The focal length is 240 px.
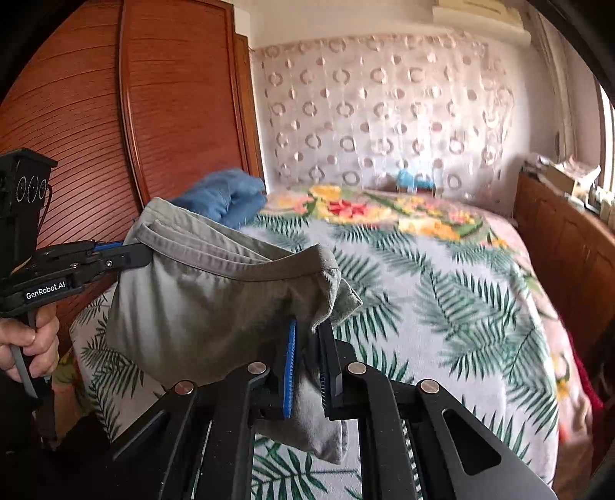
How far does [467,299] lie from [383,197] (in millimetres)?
1129

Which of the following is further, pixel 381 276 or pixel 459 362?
pixel 381 276

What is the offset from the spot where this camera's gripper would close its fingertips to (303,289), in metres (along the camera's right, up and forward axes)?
(-0.001, 0.023, 0.009)

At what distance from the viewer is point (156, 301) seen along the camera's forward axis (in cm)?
16.1

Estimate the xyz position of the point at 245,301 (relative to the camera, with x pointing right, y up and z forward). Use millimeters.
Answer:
(-40, -24, 159)

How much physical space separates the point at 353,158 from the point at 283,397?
2.100m

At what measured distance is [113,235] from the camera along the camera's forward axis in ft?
2.184

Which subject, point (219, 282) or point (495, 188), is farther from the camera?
point (495, 188)

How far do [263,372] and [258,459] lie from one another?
0.462ft

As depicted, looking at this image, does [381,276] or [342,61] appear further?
[342,61]

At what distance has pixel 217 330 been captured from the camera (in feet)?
0.519

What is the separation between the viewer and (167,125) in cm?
75.1

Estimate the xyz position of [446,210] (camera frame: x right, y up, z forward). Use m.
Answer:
(0.750, 0.294, 1.083)

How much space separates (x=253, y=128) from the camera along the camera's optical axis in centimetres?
197.0

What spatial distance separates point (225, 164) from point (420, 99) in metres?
1.543

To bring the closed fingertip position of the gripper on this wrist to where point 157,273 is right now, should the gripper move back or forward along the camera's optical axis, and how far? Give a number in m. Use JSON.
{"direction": "forward", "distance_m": 0.034}

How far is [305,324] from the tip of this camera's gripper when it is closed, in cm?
1.1

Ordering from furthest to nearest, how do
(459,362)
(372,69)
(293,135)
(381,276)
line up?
1. (293,135)
2. (372,69)
3. (381,276)
4. (459,362)

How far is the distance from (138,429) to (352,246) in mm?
386

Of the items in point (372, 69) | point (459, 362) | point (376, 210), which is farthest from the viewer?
point (372, 69)

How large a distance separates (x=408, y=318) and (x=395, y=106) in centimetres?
191.1

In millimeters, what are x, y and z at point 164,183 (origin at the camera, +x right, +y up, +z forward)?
(-573, 338, 820)

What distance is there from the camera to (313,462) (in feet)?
0.464

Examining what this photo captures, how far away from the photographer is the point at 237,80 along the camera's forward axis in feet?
3.303

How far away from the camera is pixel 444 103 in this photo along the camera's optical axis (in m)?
1.290

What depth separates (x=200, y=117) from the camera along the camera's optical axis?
35.17 inches

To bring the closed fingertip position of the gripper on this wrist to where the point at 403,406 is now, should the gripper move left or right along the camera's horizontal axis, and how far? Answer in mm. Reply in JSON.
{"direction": "right", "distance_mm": 31}
